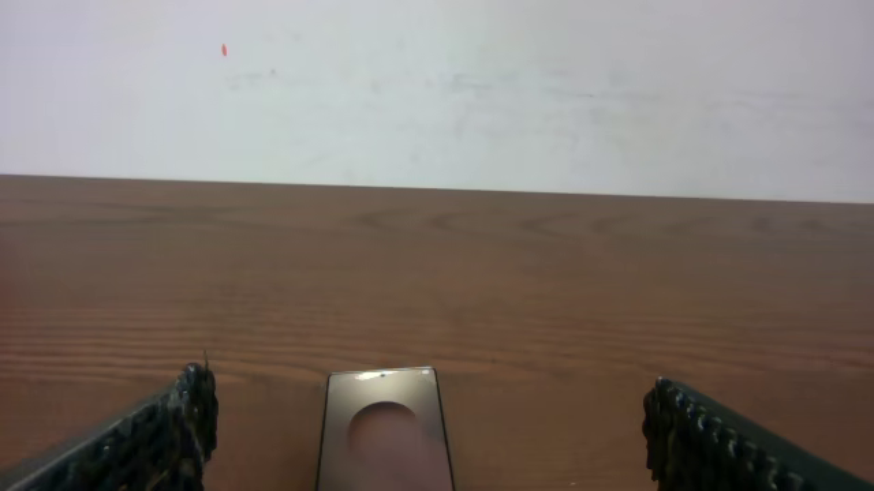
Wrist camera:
The in-plane displacement between the gripper axis and the phone at (384,454) amounts to 0.034 meters left and 0.162 meters down.
The depth of the phone at (384,454) is 0.270 meters.
